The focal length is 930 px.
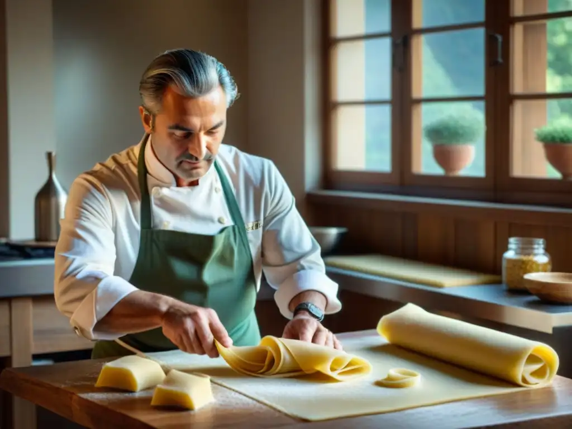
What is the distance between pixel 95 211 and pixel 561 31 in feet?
5.73

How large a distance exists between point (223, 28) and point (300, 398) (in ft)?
9.31

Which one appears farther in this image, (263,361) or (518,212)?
(518,212)

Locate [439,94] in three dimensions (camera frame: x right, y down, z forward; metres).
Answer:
(0.60, -0.47, 3.63)

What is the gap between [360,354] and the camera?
2.05m

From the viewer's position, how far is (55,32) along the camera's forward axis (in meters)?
3.89

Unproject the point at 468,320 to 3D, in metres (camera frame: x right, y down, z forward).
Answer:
(0.61, 0.35, 3.09)

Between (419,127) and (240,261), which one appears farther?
(419,127)

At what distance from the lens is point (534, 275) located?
9.04 ft

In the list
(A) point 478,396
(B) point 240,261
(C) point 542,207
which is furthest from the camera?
(C) point 542,207

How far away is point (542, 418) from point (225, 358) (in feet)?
2.10

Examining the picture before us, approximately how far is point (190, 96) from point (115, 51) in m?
1.97

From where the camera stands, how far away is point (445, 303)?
2914 mm

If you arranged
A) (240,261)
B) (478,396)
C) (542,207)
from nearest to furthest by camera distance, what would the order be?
(478,396) < (240,261) < (542,207)

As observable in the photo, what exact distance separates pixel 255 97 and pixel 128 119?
0.61m

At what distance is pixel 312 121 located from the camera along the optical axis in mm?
4066

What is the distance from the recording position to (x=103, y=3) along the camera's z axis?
398cm

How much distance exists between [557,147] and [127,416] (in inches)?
77.7

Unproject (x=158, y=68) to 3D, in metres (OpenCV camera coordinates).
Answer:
(-0.30, -0.35, 2.23)

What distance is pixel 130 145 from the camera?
4.06 meters

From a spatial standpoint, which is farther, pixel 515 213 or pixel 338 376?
pixel 515 213

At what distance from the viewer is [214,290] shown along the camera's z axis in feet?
7.88

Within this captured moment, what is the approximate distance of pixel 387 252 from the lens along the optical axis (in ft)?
12.4
